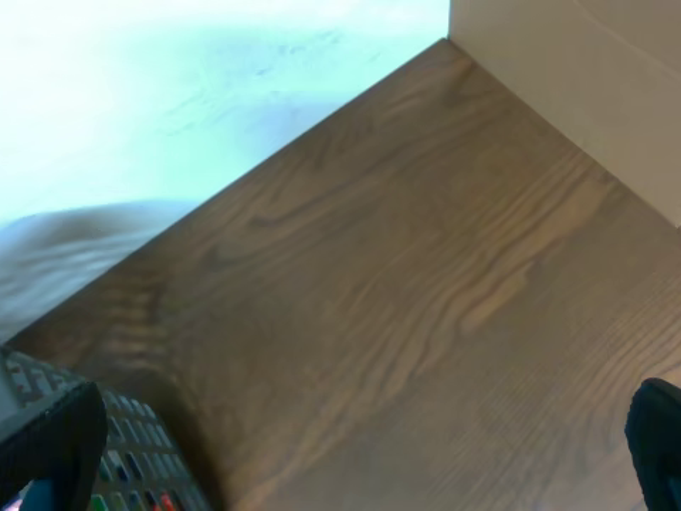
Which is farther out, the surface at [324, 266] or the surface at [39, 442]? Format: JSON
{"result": "surface at [324, 266]"}

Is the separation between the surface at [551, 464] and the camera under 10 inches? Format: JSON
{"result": false}

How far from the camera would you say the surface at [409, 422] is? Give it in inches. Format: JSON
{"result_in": 19.3}

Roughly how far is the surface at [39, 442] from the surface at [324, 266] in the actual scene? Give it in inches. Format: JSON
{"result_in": 19.7}

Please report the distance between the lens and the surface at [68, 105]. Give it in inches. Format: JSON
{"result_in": 16.9}

